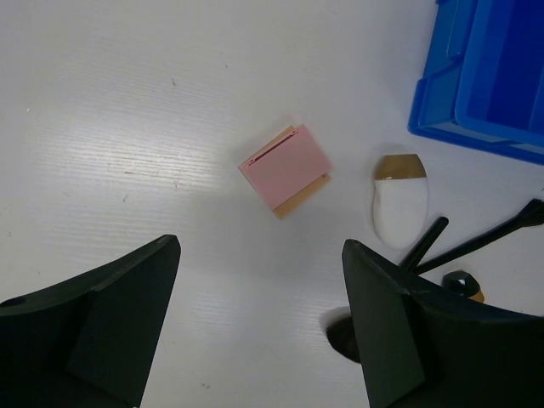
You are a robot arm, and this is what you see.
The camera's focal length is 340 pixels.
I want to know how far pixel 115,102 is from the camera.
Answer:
Approximately 12.2 in.
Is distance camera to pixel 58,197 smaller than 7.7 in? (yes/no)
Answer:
no
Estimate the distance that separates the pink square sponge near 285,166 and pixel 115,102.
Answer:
Roughly 6.7 in in a straight line.
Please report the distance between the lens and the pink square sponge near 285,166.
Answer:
Looks like 12.4 in.
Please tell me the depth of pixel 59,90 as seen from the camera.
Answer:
It's roughly 11.9 in from the lens.
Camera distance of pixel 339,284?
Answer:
Looks like 14.1 in.
